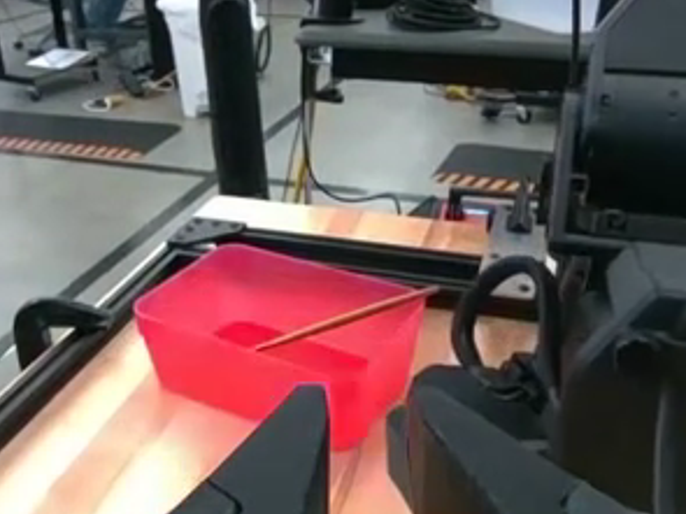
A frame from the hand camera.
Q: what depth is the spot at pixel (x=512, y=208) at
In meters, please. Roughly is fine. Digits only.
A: 0.79
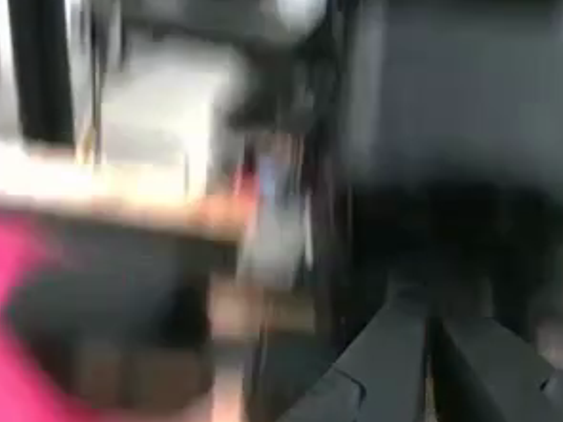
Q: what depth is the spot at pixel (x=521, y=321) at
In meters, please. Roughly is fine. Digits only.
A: 0.13
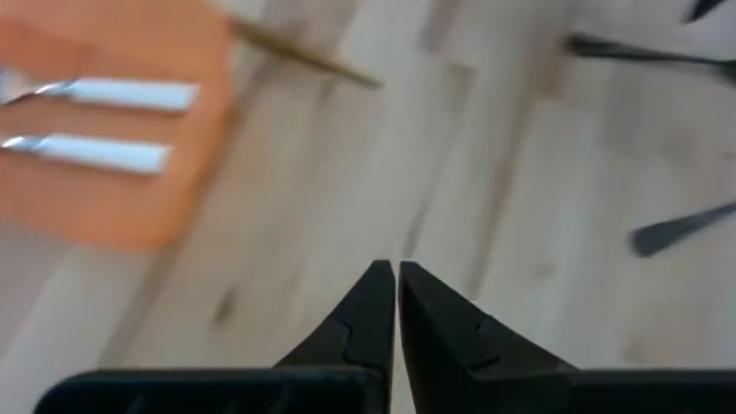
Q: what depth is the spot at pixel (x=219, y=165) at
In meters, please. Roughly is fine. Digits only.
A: 0.25
